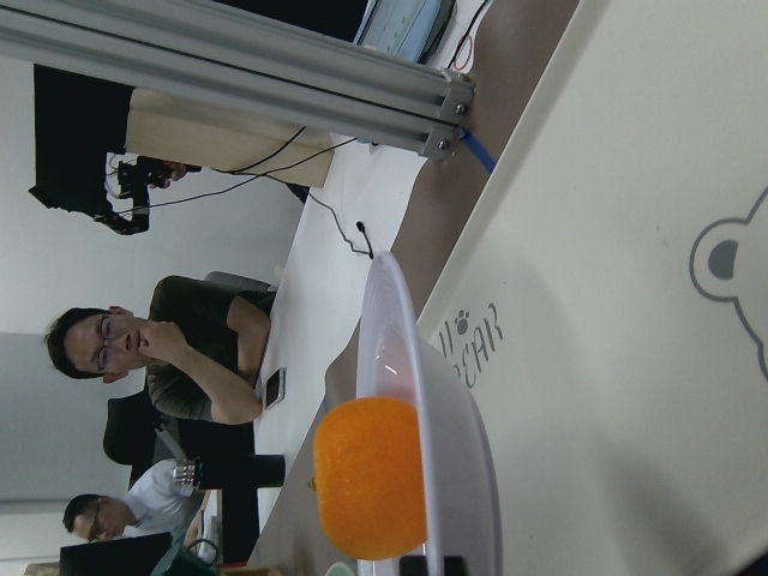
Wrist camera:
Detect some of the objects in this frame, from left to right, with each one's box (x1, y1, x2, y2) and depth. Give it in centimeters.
- aluminum profile beam: [0, 0, 473, 157]; 38.0 cm
- black cylinder: [194, 455, 286, 490]; 115.6 cm
- smartphone: [262, 367, 286, 409]; 134.8 cm
- orange fruit: [313, 397, 426, 560]; 16.5 cm

